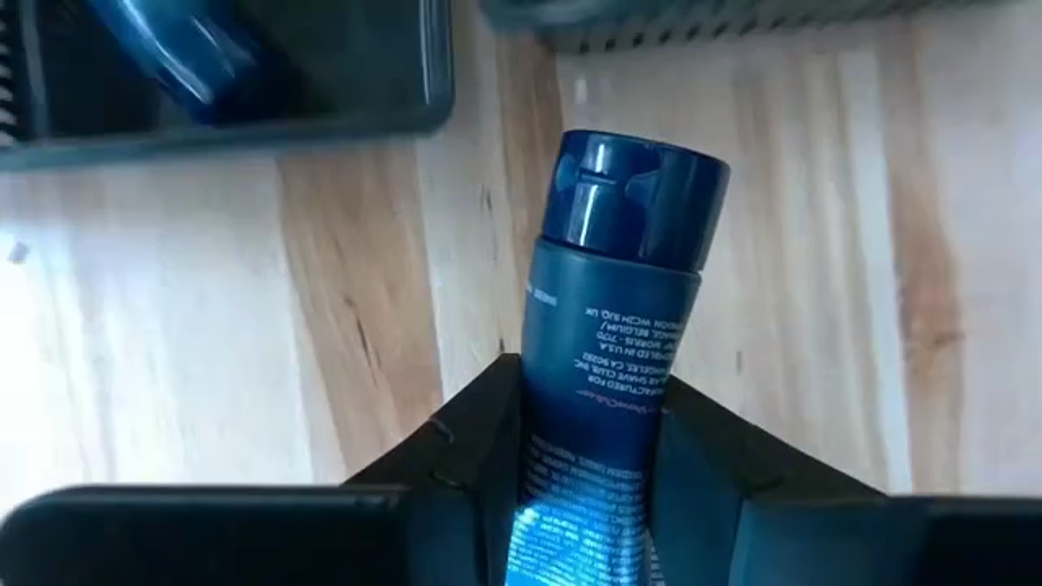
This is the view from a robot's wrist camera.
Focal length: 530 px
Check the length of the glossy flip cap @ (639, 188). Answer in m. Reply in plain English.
The maximum extent of the glossy flip cap @ (639, 188) is roughly 0.025 meters.
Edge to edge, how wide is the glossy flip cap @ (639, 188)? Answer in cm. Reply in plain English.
The true width of the glossy flip cap @ (639, 188) is 1.7 centimeters.
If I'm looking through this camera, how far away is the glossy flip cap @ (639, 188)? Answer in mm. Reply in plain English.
The glossy flip cap @ (639, 188) appears at a camera distance of 74 millimeters.
